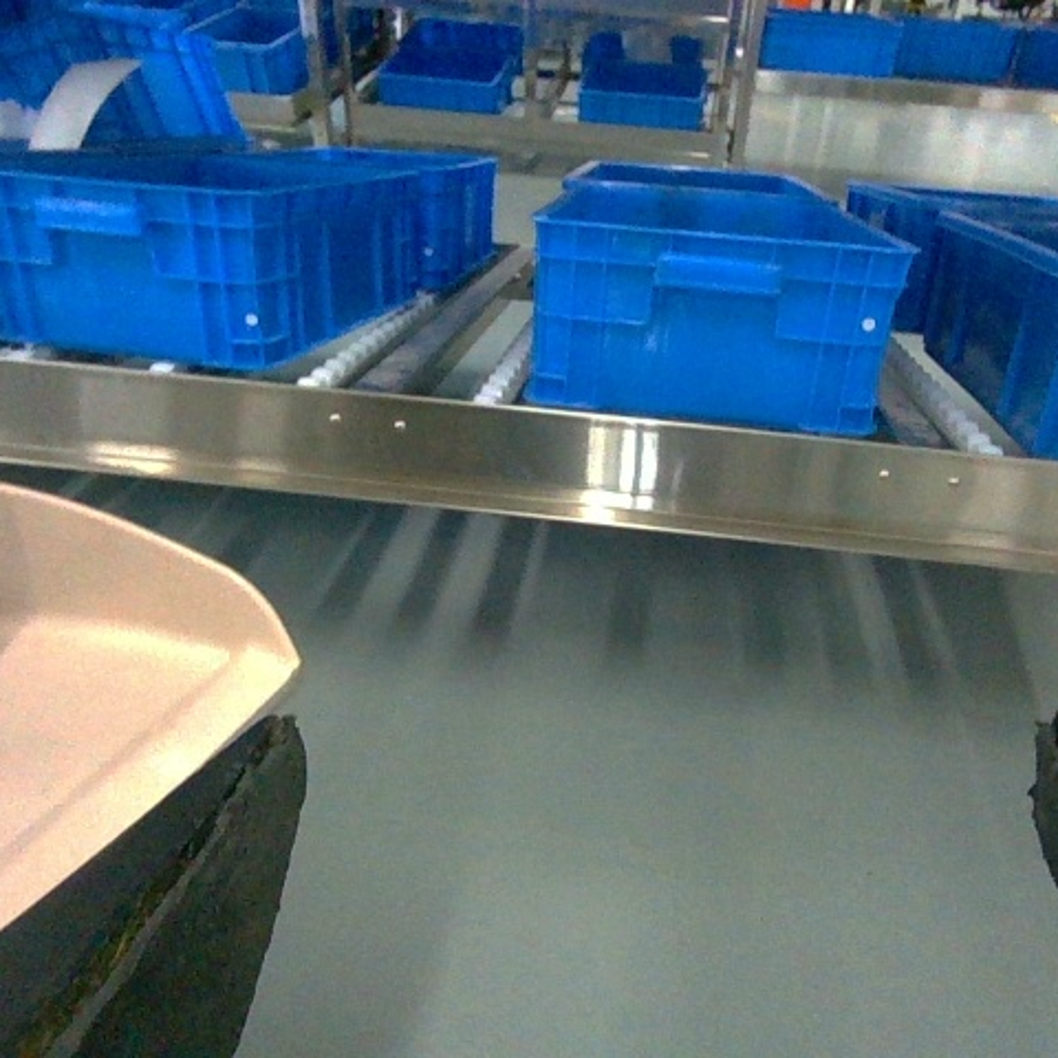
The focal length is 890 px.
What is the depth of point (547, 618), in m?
1.161
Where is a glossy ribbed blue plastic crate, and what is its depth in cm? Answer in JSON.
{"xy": [219, 263], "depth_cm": 79.5}
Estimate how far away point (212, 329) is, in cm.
83.7
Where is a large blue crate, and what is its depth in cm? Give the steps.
Location: (728, 307)
Endpoints: (536, 288), (887, 321)
Apparent size = √((887 − 536)² + (321 − 288)²) = 353 px
Physical size ≈ 29.1 cm
Distance from the camera = focal length × physical size ÷ apparent size = 890 × 29.1 ÷ 353 = 73.4 cm
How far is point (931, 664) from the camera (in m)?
1.149
